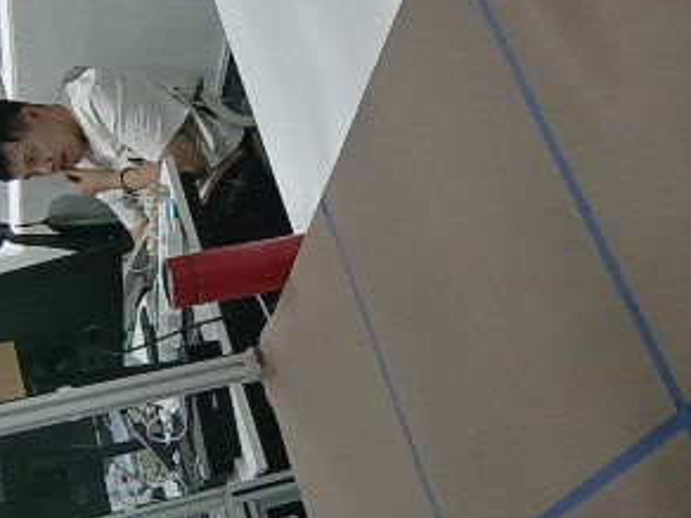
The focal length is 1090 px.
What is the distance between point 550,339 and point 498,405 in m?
0.11

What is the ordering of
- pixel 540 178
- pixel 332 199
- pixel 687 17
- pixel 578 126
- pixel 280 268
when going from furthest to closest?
pixel 280 268 → pixel 332 199 → pixel 540 178 → pixel 578 126 → pixel 687 17

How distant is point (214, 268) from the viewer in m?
1.30

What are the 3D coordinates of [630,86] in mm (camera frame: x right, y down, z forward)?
(162, -98, 620)

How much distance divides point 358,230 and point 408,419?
0.18m

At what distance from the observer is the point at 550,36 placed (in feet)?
2.25

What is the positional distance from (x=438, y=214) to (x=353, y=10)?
42.9cm

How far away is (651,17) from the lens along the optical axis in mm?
591

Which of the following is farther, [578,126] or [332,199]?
[332,199]

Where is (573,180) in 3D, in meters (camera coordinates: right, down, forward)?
(0.145, -0.050, 0.693)

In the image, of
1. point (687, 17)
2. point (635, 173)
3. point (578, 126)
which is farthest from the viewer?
point (578, 126)

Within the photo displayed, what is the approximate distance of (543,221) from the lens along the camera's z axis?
2.413 ft

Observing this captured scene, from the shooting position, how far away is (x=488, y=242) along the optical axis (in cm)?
81.2

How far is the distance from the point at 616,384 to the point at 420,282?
279 millimetres

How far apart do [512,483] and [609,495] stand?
0.14 meters

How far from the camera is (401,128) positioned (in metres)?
0.92

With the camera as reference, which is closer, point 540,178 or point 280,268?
point 540,178

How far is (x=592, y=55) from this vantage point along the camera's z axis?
2.127 ft

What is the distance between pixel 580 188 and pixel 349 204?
403 millimetres

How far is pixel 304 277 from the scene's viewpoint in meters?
1.23

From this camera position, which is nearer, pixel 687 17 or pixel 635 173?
pixel 687 17

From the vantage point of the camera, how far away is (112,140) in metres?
2.55

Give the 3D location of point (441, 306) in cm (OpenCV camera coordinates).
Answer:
(8.0, 3.9, 91.1)
